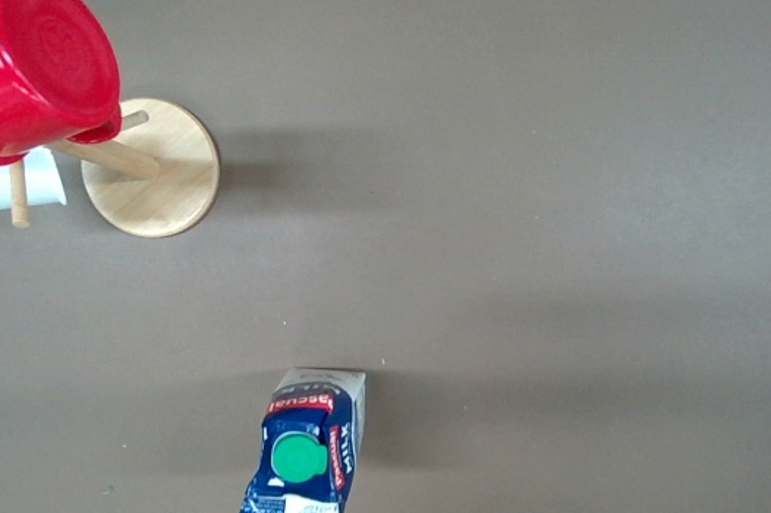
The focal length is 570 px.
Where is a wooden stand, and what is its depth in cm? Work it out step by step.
Location: (161, 204)
Opposite edges: (114, 226), (194, 117)
Apparent span = sqrt((194 - 114)^2 + (226 - 117)^2) = 135 px
Actual span ≈ 12.5 cm
Distance = focal length * actual span / apparent span = 570 * 12.5 / 135 = 52.8 cm
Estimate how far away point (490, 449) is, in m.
0.574
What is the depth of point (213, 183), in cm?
52.4
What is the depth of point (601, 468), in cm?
57.8
